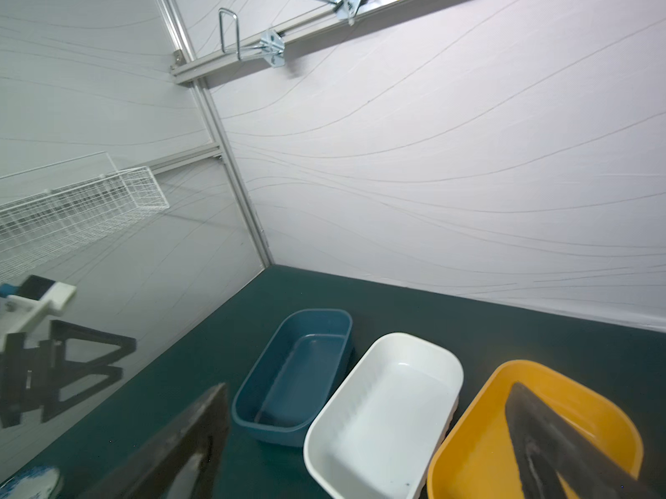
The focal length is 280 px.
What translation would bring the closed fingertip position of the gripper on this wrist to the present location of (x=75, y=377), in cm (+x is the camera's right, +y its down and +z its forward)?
(-27.2, 7.5, 23.4)

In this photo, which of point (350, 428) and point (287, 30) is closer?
point (350, 428)

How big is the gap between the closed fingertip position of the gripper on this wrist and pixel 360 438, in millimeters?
416

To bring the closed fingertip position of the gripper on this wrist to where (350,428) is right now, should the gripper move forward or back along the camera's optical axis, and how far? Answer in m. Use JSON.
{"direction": "forward", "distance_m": 0.364}

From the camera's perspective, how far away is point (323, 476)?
37.3cm

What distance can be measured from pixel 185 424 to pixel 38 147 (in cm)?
76.4

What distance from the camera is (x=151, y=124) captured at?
0.735 m

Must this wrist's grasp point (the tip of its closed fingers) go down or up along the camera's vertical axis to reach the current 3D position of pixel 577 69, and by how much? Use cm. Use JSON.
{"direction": "up", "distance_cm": 29.0}

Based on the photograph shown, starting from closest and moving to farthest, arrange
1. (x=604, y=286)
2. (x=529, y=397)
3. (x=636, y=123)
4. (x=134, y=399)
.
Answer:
(x=529, y=397) → (x=636, y=123) → (x=604, y=286) → (x=134, y=399)

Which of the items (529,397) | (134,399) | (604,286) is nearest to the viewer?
(529,397)

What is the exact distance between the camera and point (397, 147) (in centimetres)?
56.5

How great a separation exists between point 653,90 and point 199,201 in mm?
959

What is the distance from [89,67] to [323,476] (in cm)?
84.0

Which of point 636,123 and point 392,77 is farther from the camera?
point 392,77

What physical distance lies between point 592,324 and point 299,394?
1.851 ft

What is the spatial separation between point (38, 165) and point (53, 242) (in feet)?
0.450

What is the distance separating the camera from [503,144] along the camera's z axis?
0.452m

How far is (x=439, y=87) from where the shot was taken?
0.469 m

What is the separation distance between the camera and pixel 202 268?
0.867 m

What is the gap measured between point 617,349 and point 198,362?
2.765 feet

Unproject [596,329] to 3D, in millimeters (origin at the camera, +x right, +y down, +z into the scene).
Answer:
(485, 139, 463)

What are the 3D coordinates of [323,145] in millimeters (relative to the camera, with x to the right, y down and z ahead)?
(-18, -234, 672)

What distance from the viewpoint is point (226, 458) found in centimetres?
49.1

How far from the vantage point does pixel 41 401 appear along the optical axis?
307 millimetres

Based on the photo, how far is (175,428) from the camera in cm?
7.4

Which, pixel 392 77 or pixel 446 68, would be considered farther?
pixel 392 77

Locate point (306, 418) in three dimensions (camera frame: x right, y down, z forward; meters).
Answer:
(-0.041, 0.270, 0.499)
